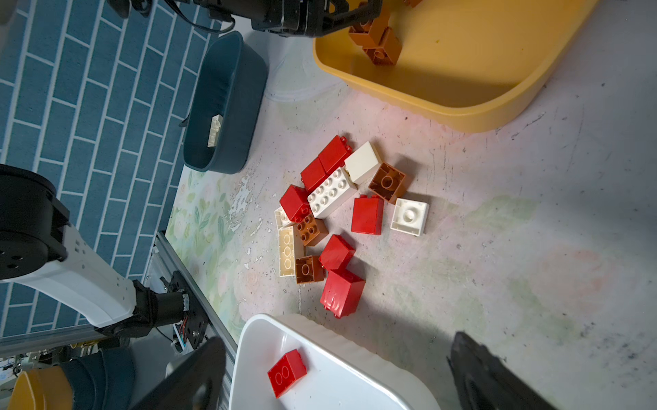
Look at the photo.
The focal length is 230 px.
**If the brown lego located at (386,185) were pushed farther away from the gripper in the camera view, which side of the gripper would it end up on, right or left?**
Right.

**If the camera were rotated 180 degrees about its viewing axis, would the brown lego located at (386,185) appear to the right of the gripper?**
No.

